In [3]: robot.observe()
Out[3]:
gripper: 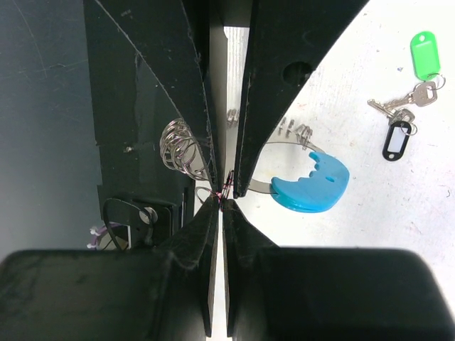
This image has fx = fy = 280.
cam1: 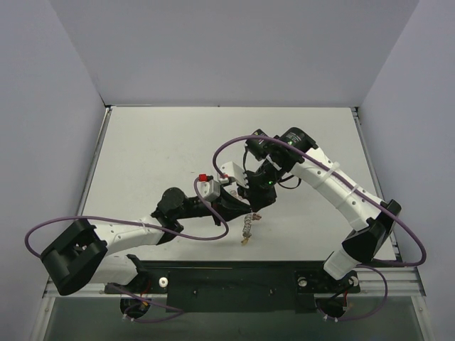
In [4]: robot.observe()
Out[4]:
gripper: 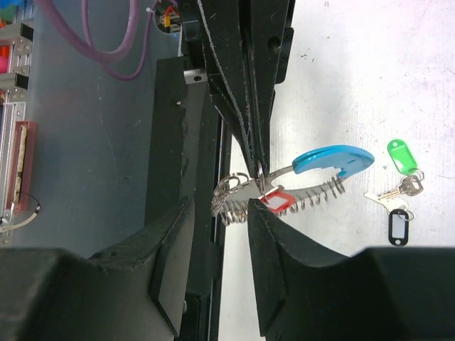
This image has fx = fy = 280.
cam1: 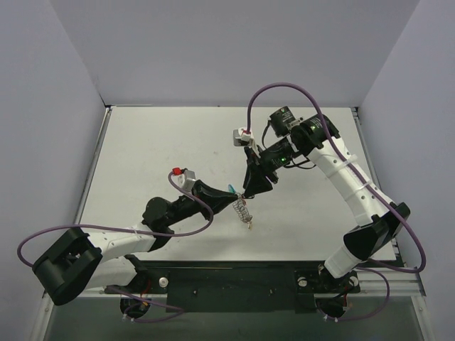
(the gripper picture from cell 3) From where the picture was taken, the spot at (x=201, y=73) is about 80 mm away.
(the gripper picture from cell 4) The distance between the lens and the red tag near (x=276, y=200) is 204 mm.
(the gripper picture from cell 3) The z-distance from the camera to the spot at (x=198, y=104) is 91 mm.
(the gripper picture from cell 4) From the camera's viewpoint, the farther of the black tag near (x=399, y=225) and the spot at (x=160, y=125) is the spot at (x=160, y=125).
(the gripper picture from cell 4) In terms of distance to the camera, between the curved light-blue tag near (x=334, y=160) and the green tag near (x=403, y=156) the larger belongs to the green tag.
